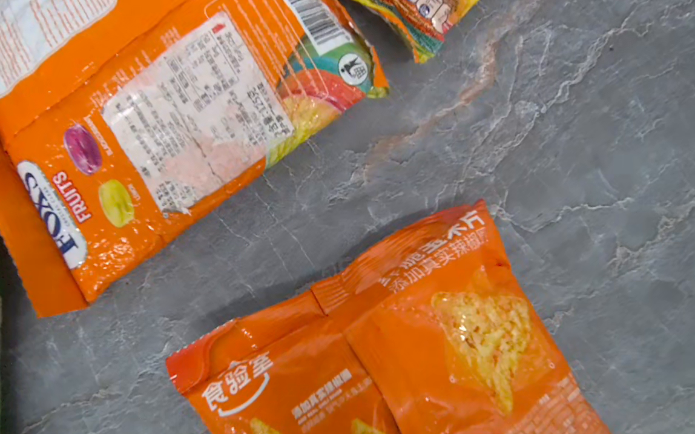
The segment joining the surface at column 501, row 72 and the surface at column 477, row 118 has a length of 2.5 cm.
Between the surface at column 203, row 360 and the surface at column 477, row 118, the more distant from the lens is the surface at column 477, row 118.
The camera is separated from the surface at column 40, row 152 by 14.5 cm.
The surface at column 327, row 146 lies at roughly 18.3 cm from the camera.
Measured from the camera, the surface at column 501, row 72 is 20.2 cm away.
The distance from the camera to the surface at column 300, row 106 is 15.5 cm.
